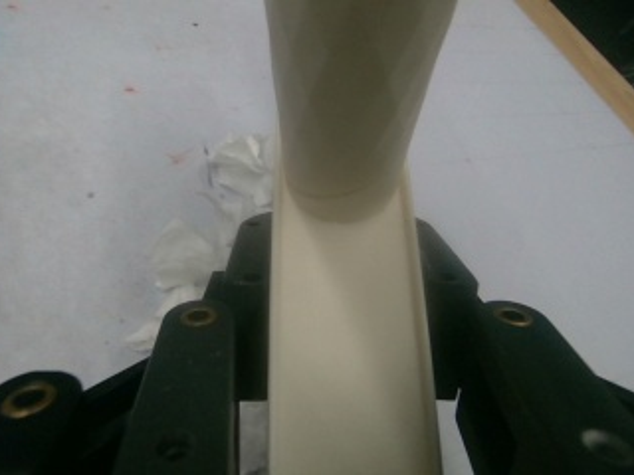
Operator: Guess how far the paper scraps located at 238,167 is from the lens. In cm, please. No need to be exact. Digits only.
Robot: 18
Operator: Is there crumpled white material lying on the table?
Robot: Yes, on the left side
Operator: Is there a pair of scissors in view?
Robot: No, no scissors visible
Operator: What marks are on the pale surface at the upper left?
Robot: Small reddish and dark specks
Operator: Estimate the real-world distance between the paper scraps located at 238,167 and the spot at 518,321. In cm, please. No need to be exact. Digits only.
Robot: 13
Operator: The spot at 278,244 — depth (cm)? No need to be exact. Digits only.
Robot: 9
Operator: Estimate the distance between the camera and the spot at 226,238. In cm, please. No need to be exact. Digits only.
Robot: 16
